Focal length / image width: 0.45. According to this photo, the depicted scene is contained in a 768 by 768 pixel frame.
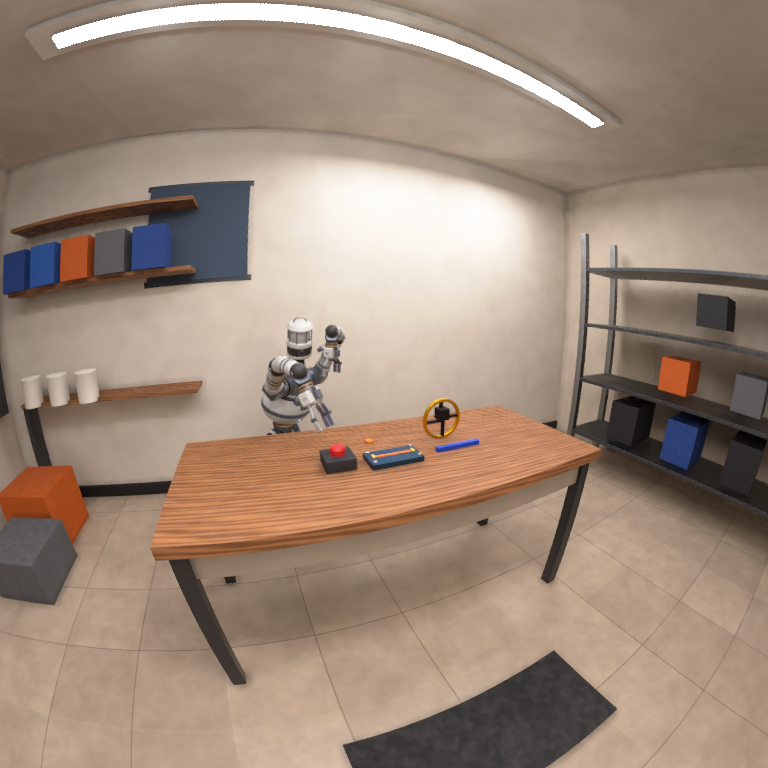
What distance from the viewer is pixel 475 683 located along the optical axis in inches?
40.26

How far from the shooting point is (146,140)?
176.0 centimetres

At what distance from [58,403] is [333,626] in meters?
2.353

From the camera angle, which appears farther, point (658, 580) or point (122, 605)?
point (658, 580)

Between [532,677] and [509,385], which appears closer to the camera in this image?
[532,677]

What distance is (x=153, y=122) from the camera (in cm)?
159.8

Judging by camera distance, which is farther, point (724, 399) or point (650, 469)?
point (650, 469)

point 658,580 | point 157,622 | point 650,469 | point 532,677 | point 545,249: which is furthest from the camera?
point 545,249

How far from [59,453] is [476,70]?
415.8 cm

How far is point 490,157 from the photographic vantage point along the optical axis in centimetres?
269.6

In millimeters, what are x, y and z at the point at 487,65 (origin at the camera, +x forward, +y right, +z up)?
(1262, 574, 1765)

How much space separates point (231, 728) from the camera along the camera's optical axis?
0.744m

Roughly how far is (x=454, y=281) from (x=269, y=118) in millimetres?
2140

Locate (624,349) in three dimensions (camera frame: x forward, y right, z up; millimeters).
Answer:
(2975, 2513, 361)

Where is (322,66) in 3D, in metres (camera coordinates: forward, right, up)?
(1.391, -0.362, 1.871)

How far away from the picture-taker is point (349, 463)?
125.4 centimetres

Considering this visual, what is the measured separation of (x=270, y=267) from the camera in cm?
242.0

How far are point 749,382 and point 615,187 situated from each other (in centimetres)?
246.7

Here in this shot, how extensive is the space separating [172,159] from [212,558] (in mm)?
2729

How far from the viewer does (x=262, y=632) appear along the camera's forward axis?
1.281 meters

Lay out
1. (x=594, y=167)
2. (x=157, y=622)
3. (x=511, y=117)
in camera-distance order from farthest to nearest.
(x=594, y=167) → (x=511, y=117) → (x=157, y=622)

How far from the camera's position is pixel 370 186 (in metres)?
2.549

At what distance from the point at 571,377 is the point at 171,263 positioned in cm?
422.7
